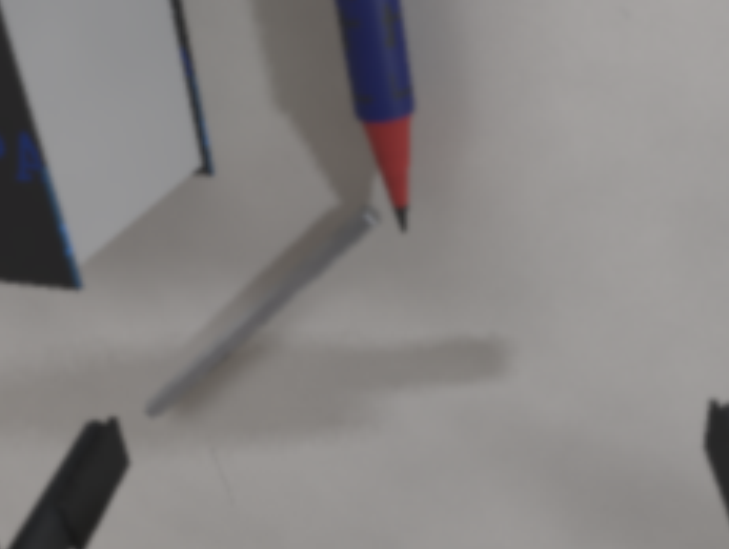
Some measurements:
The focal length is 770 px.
### Estimate the real-world distance between the spot at [61, 127] and the spot at [588, 317]. Answer in mm. Use a full sentence.
The vector from the spot at [61, 127] to the spot at [588, 317] has a length of 84 mm.

### For this image, determine the depth of the spot at [61, 127]. Answer in mm. Use a full sentence.
The camera is separated from the spot at [61, 127] by 104 mm.

### distance camera the spot at [250, 146]
Answer in mm. Use a full sentence.
From where the picture was taken, the spot at [250, 146] is about 132 mm away.

### What's the straight distance from the spot at [474, 231] over to the spot at [250, 146]? Answer in mm. Reply in plain English.
Straight-line distance, the spot at [474, 231] to the spot at [250, 146]: 40 mm.

### Which one's further back, the spot at [115, 112] or the spot at [402, 320]? Use a full sentence.
Of the spot at [115, 112] and the spot at [402, 320], the one sitting further away is the spot at [402, 320].

### What depth does the camera see the spot at [588, 317] at? Answer in mm. Use a full sentence.
From the lens, the spot at [588, 317] is about 128 mm away.

### how far the spot at [550, 93] from the spot at [115, 112]
Answer in mm. Use a full sentence.
The 3D distance between the spot at [550, 93] and the spot at [115, 112] comes to 62 mm.

### i need the depth for the spot at [550, 93]
Answer in mm. Use a full sentence.
The range from the camera to the spot at [550, 93] is 109 mm.

